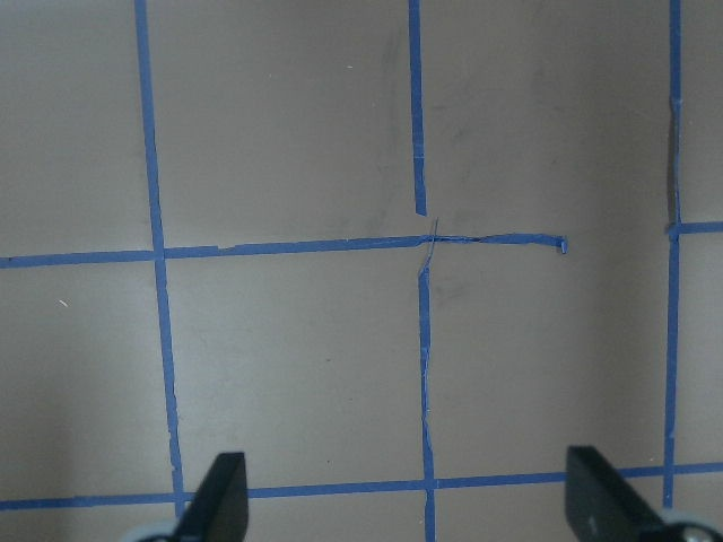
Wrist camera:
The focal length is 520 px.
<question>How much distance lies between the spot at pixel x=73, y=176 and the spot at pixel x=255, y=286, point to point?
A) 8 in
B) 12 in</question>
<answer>A) 8 in</answer>
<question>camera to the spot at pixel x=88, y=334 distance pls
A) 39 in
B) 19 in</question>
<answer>B) 19 in</answer>
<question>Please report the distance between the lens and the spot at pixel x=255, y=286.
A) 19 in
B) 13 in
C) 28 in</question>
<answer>A) 19 in</answer>
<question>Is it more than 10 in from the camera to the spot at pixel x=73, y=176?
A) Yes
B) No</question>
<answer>A) Yes</answer>
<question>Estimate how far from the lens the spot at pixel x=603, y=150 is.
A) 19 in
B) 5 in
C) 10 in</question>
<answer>A) 19 in</answer>
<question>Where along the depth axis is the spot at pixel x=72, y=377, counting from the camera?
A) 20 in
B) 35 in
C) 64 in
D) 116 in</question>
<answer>A) 20 in</answer>
